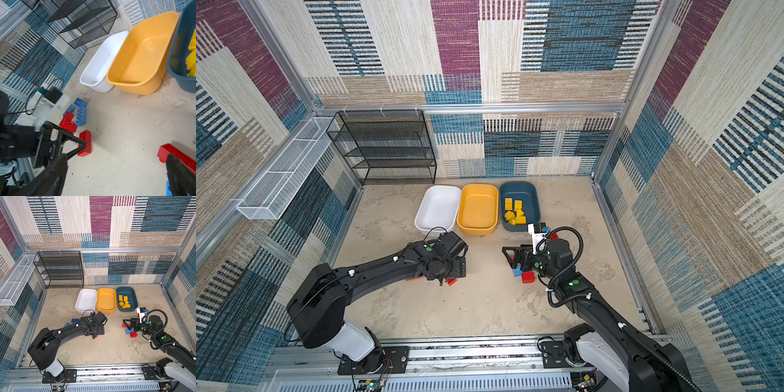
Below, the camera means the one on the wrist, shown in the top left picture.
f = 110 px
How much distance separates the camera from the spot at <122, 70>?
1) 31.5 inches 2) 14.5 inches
2)
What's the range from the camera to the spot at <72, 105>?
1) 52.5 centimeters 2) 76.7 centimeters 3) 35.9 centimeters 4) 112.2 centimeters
1)
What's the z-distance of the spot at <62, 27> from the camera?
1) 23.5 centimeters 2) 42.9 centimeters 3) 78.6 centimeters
3)
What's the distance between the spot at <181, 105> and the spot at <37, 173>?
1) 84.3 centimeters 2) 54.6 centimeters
2)
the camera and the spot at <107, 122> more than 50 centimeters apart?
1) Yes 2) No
2)
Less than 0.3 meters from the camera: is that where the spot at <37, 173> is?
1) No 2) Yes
1)
